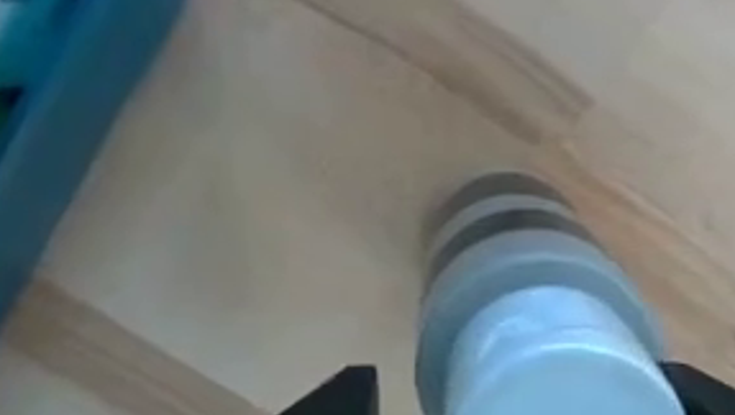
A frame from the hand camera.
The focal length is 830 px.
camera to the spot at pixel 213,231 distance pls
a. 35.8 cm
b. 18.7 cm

b

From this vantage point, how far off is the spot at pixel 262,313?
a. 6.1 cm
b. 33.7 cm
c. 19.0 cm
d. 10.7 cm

c

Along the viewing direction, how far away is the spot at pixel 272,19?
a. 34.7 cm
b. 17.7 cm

b

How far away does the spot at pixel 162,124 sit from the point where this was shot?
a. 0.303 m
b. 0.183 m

b

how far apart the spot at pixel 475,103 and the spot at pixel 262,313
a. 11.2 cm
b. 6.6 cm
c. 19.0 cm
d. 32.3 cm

b

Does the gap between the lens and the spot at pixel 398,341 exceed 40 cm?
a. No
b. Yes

a

